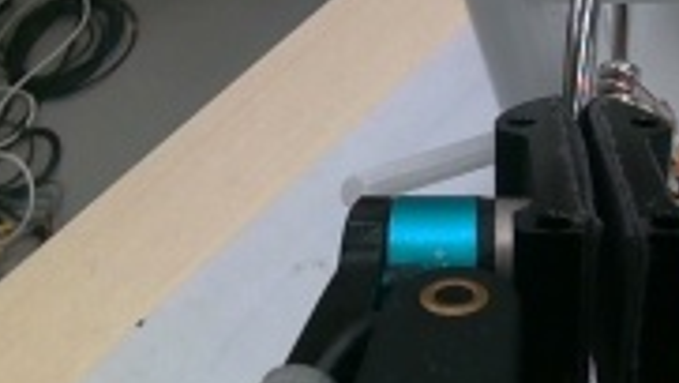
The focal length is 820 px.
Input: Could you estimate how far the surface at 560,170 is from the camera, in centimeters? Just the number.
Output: 9.1
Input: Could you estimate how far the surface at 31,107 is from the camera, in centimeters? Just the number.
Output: 143.4
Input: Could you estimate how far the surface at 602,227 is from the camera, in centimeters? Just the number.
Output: 8.4
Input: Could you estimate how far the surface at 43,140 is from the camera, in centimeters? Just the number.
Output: 138.8
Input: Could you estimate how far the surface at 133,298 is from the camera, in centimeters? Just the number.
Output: 34.3
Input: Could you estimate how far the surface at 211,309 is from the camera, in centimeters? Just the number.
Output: 30.4
